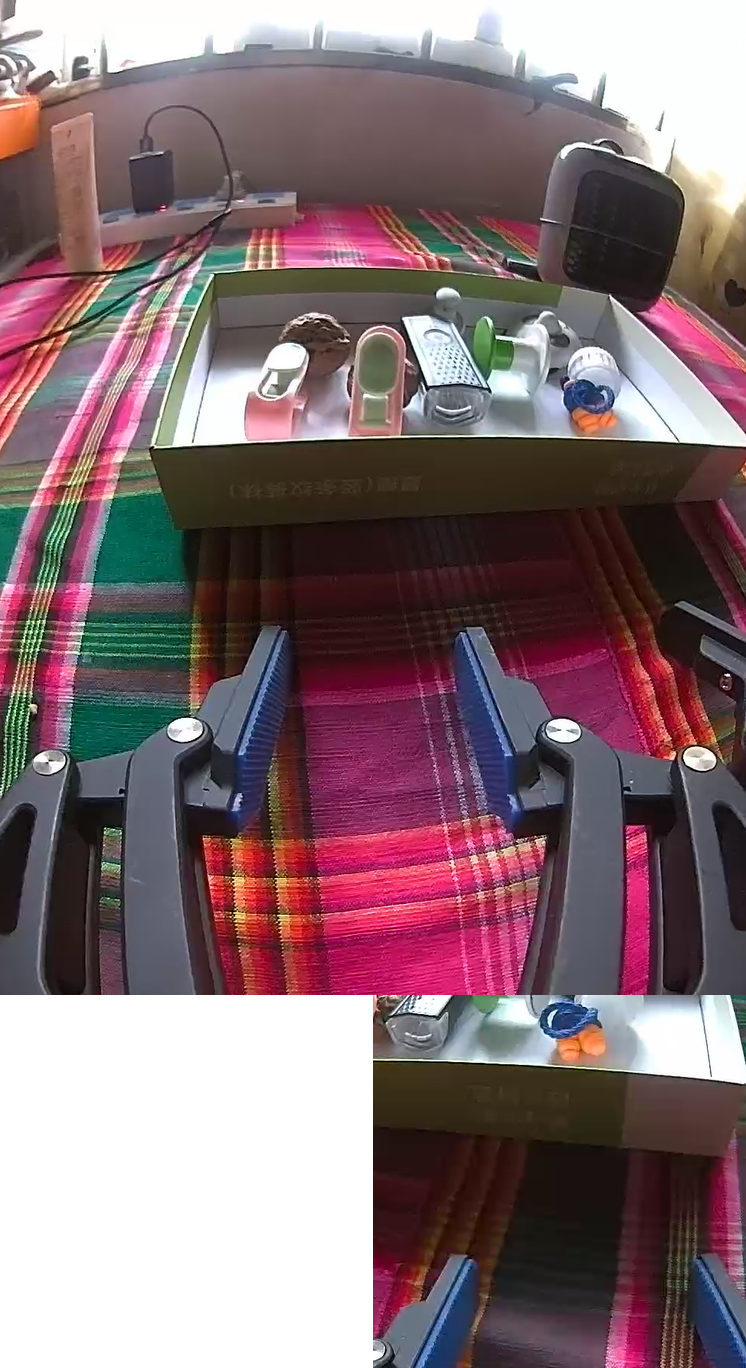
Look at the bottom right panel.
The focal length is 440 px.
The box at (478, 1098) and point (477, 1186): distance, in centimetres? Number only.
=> 3.0
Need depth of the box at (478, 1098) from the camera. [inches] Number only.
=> 5.6
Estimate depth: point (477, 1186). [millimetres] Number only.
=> 148
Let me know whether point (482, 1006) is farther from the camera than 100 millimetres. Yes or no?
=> Yes
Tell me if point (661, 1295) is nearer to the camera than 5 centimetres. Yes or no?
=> No
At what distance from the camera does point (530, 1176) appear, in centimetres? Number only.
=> 14.9
